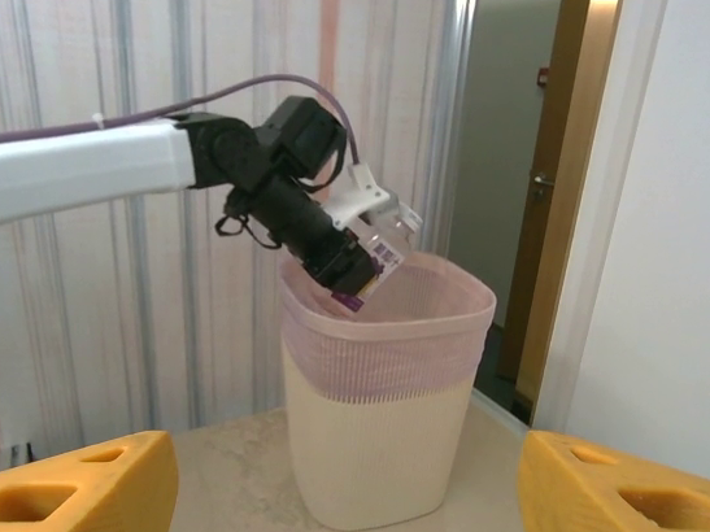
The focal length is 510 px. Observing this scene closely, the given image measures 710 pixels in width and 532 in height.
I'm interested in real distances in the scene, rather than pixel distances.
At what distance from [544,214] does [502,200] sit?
699 mm

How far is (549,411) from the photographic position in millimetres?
924

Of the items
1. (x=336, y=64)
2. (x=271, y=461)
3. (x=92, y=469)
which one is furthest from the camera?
(x=336, y=64)

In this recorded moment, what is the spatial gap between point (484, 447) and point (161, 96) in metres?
0.719

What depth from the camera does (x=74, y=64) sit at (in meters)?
0.638

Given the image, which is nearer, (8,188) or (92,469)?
(92,469)

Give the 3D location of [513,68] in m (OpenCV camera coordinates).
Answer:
(0.843, -1.055, 2.745)

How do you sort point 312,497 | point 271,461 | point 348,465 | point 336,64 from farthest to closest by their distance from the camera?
point 336,64 → point 271,461 → point 312,497 → point 348,465

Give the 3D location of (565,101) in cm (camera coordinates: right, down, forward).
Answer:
(87.7, -68.5, 215.2)

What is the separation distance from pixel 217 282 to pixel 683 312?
685mm

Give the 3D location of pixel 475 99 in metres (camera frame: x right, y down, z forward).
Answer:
(0.701, -0.971, 2.996)

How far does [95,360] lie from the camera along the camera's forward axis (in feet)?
2.507

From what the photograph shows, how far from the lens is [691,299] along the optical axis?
69.3cm

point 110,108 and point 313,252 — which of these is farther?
point 110,108

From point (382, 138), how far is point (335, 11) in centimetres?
21.7

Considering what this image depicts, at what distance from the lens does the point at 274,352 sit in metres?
0.923

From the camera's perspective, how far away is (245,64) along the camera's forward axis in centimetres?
74.6

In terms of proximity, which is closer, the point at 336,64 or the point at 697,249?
the point at 697,249

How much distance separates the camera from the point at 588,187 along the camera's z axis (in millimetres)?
812

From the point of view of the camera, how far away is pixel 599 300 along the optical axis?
818mm

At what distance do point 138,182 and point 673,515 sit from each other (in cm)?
41.3

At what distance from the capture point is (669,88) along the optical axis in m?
0.691

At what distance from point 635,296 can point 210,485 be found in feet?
2.199
